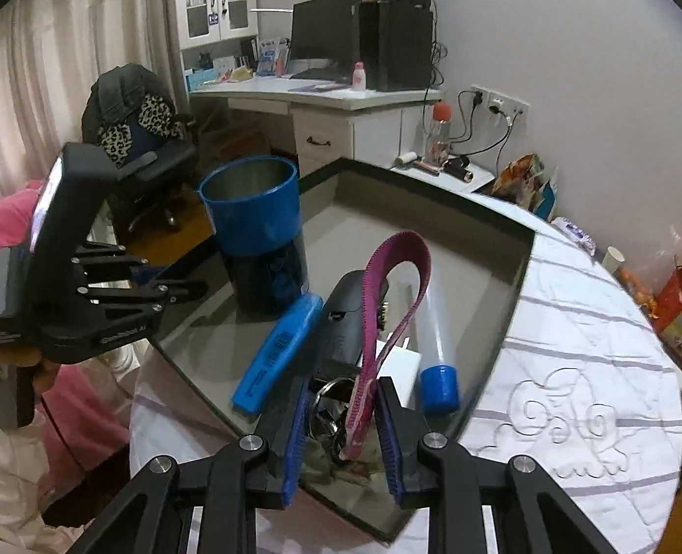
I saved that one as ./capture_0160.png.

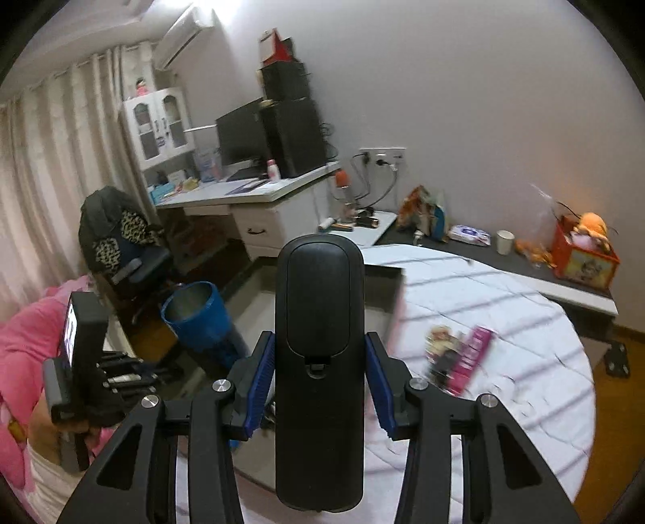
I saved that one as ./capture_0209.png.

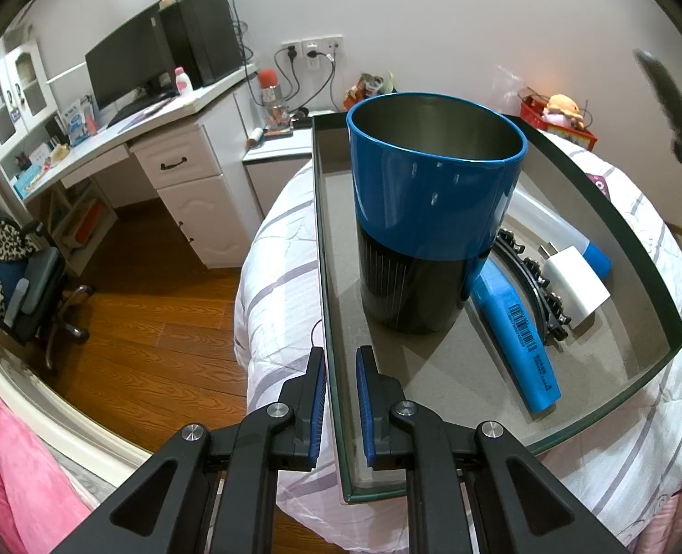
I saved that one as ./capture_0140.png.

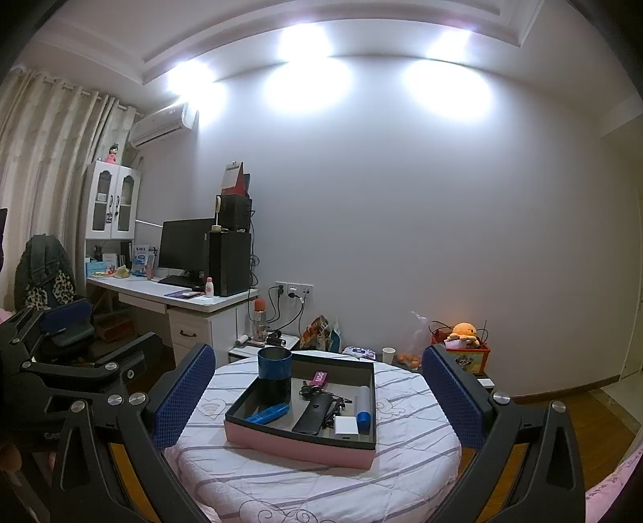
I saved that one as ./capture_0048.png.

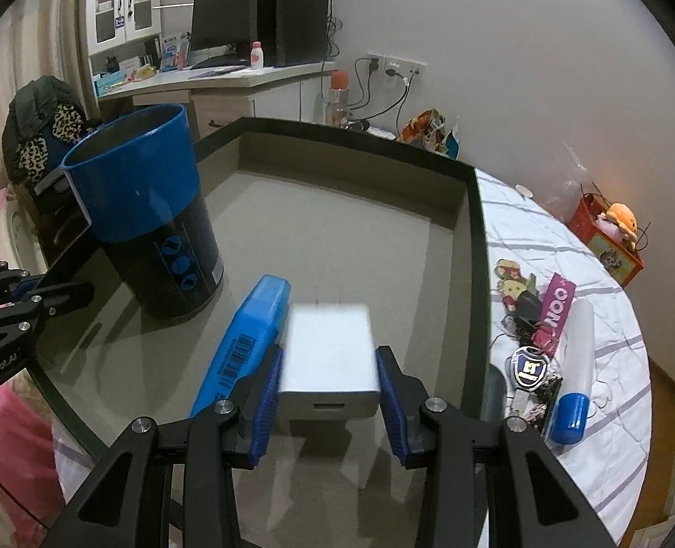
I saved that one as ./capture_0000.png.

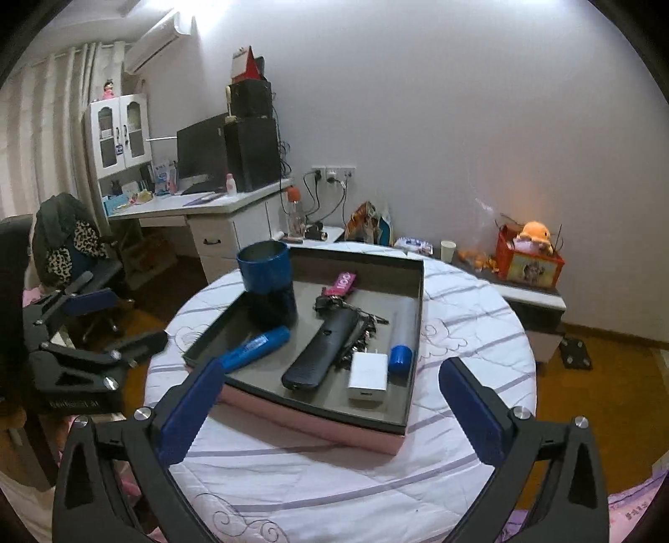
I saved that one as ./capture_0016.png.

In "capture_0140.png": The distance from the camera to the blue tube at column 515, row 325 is 5 in.
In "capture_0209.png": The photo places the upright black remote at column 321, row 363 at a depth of 4 in.
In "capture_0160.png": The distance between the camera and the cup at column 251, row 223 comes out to 7 in.
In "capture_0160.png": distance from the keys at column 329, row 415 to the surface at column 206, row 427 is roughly 4 in
